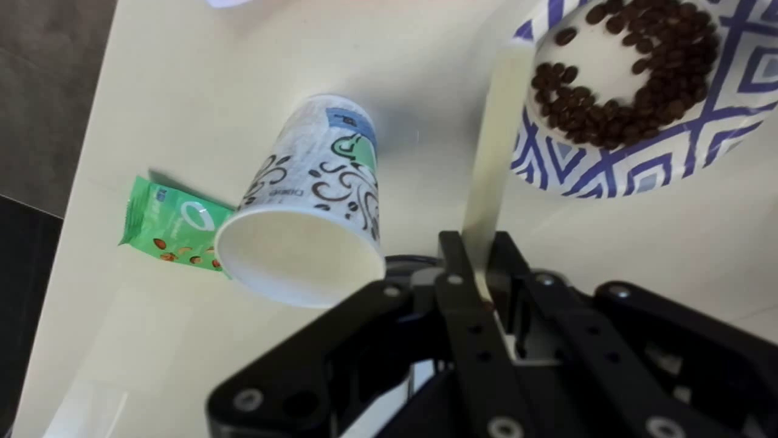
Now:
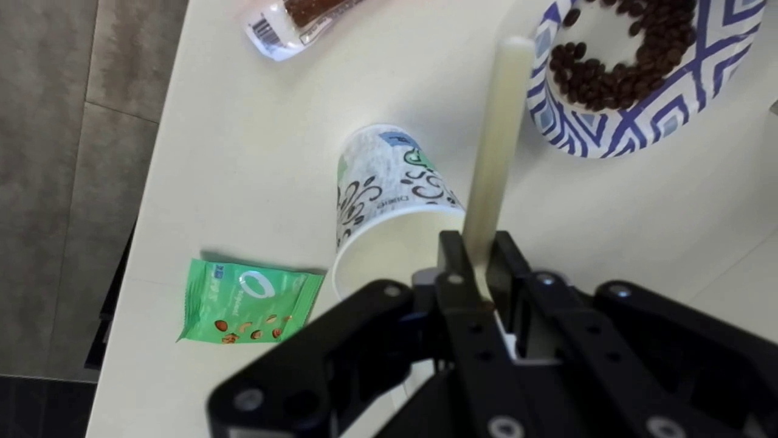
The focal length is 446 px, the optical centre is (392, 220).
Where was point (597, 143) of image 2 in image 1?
[560, 179]
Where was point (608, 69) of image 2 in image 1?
[599, 103]
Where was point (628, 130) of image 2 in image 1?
[602, 174]
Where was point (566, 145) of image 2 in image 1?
[524, 172]
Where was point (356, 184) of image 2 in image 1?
[273, 158]
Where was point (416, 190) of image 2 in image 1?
[317, 186]
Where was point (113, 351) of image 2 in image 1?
[68, 235]
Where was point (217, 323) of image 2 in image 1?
[156, 241]
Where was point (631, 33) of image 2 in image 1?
[633, 70]
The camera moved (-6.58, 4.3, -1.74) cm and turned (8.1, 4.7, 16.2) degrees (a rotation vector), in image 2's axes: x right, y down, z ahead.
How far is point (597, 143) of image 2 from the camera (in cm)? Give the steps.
Same point in image 1: (560, 179)
Lens distortion: small
Without the rotation = (560, 179) rotated by (-8.1, -4.7, -16.2) degrees = (510, 203)
Disparity in x = 510 - 597 = -87 px
Pixels from centre = 510 - 392 = 118 px
Depth = (focal length * move right - pixels from centre * move ahead) / disparity = (446 * (-6.58) - 118 * (-1.74)) / (-87) = (-2934.68 - (-205.32)) / (-87) = -2729.36 / (-87) = 31.4 cm
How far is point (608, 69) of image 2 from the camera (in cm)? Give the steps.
Same point in image 1: (599, 103)
Lens distortion: small
Without the rotation = (599, 103) rotated by (-8.1, -4.7, -16.2) degrees = (521, 126)
Disparity in x = 521 - 608 = -87 px
Pixels from centre = 521 - 392 = 129 px
Depth = (focal length * move right - pixels from centre * move ahead) / disparity = (446 * (-6.58) - 129 * (-1.74)) / (-87) = (-2934.68 - (-224.46)) / (-87) = -2710.22 / (-87) = 31.2 cm
